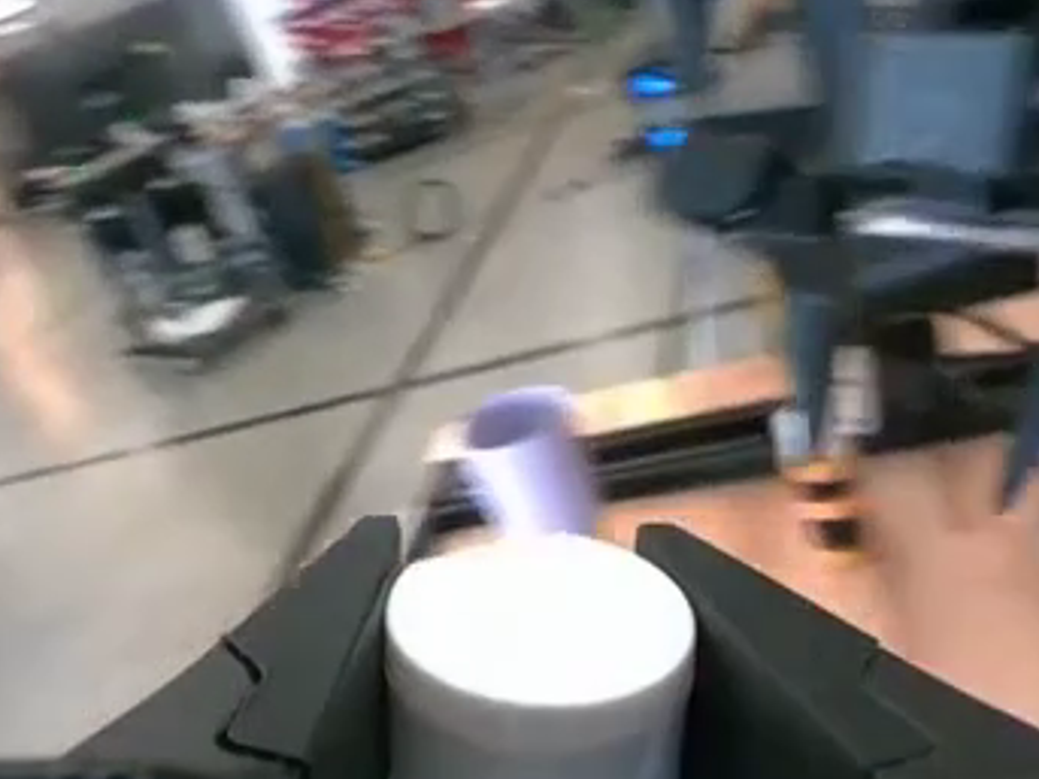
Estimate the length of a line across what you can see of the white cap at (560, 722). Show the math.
True size ~ 2.5 cm
Edges: (392, 722), (683, 722)
Size in the image = 683 - 392 = 291 px
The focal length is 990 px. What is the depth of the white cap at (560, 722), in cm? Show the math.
Distance from the camera = focal length * true size / size in the image = 990 * 2.5 / 291 = 8.5 cm
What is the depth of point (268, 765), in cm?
5.8
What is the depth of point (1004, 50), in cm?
24.3
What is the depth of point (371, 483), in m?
2.827
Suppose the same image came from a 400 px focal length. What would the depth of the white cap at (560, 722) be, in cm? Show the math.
Distance from the camera = focal length * true size / size in the image = 400 * 2.5 / 291 = 3.4 cm
